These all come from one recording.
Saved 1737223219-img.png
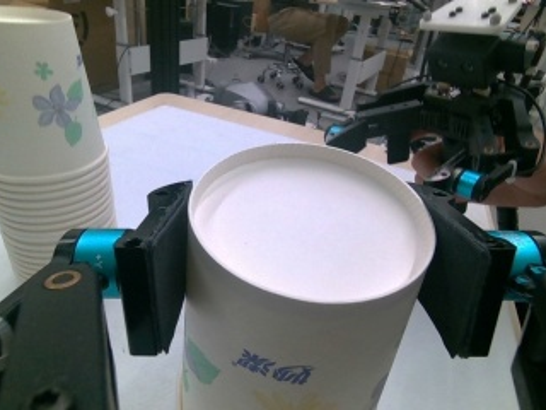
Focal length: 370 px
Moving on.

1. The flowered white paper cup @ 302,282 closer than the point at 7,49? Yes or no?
yes
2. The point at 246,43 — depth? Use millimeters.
4383 mm
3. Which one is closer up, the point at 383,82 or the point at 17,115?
the point at 17,115
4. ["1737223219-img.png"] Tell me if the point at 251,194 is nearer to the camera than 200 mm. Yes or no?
yes
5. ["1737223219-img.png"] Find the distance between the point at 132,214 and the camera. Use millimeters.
352 mm
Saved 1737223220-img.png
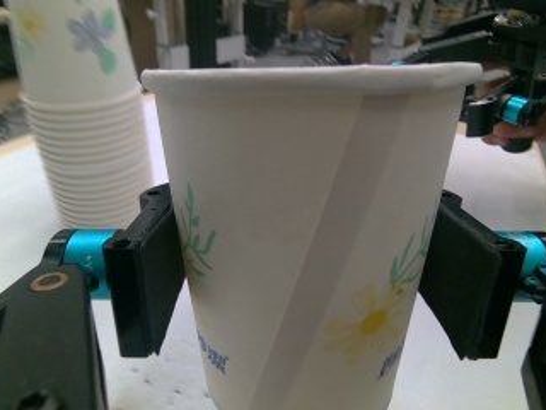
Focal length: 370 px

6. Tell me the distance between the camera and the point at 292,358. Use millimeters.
79 mm
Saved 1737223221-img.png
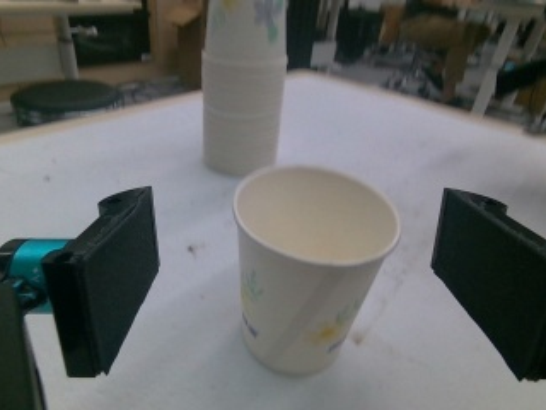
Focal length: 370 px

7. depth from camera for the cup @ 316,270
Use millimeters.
127 mm
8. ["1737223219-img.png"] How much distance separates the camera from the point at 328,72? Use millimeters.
3062 mm
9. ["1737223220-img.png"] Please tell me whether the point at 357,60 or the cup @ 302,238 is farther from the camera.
the point at 357,60
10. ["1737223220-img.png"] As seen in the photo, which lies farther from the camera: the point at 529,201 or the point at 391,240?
the point at 529,201
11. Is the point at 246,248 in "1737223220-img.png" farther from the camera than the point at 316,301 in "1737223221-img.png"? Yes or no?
no
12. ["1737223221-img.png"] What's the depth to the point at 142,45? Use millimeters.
2623 mm
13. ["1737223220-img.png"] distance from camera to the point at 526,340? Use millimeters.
217 mm
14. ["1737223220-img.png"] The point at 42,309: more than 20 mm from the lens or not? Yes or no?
yes
